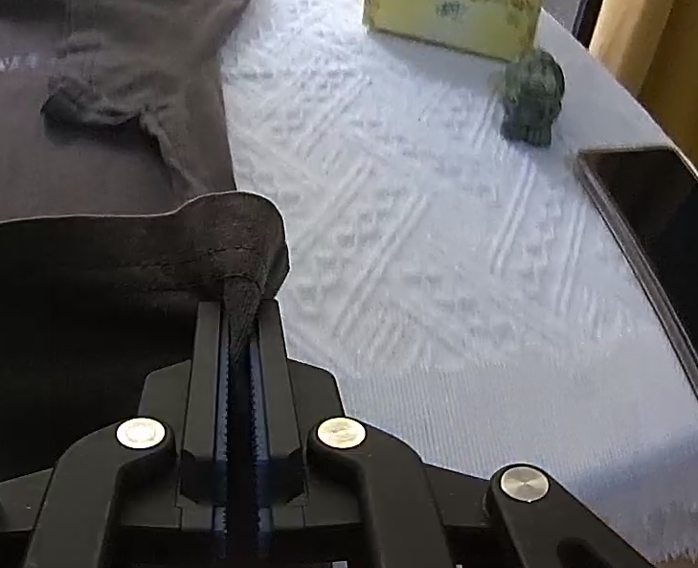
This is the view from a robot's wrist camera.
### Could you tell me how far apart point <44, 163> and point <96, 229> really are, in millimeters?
Around 151 mm, point to point.

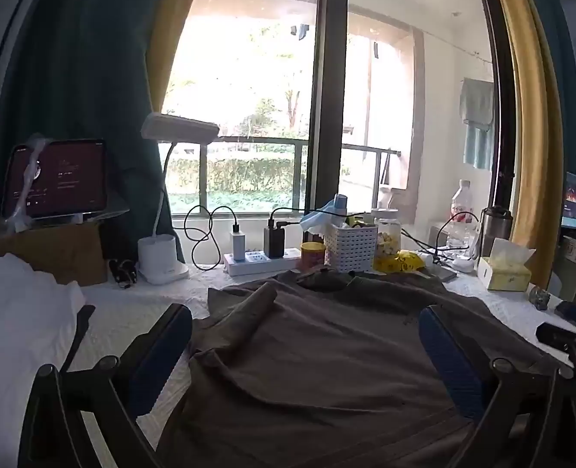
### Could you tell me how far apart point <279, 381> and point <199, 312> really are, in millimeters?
Around 196 mm, point to point.

